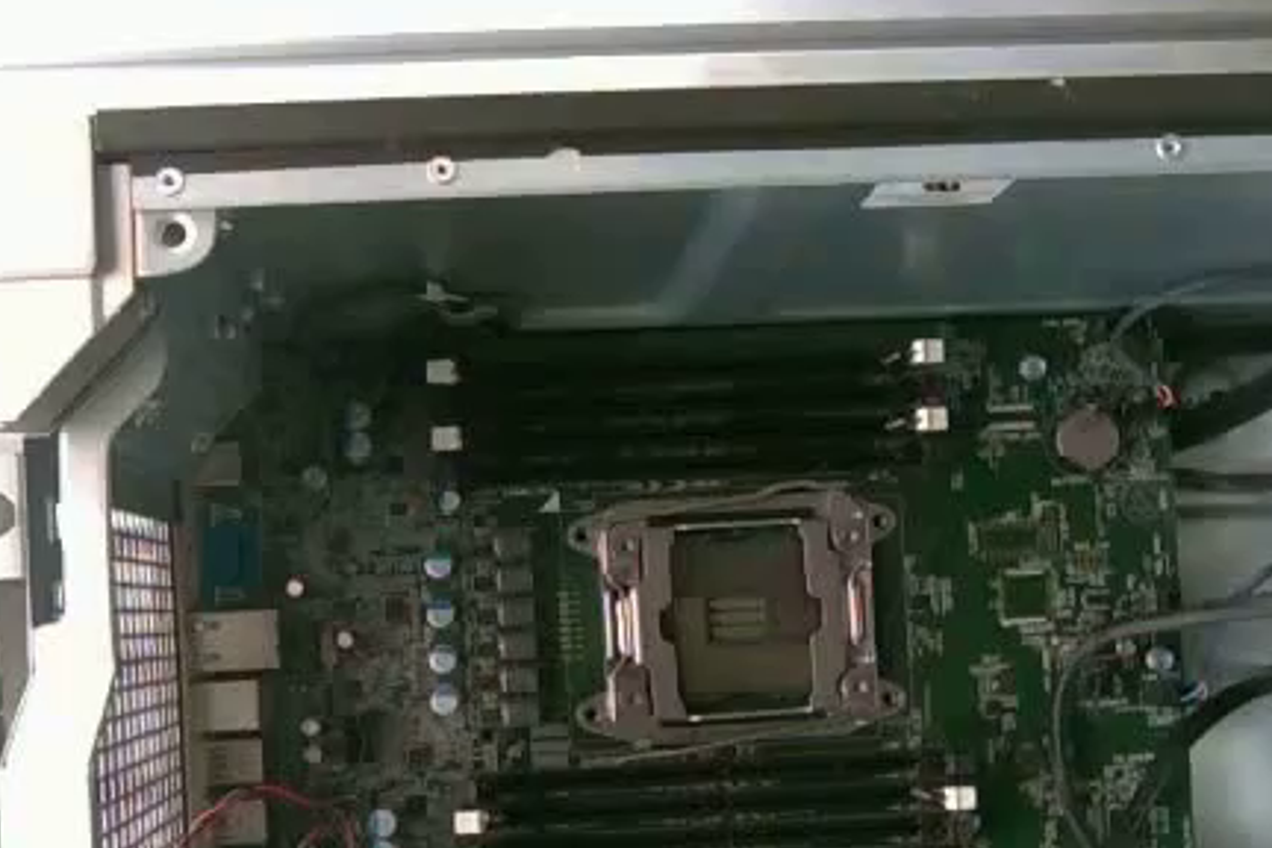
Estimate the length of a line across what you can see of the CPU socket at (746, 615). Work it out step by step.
Real span ≈ 8.2 cm
Edge pixels: (606, 623), (871, 609)
Span in pixels = √((871 − 606)² + (623 − 609)²) = 265 px
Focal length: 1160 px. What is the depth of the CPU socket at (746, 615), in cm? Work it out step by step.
Distance from the camera = focal length × real span / span in pixels = 1160 × 8.2 / 265 = 35.9 cm
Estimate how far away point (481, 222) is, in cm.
25.7
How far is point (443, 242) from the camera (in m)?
0.270
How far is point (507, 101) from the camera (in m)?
0.215
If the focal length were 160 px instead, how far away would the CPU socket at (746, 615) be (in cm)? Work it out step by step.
Distance from the camera = focal length × real span / span in pixels = 160 × 8.2 / 265 = 5.0 cm
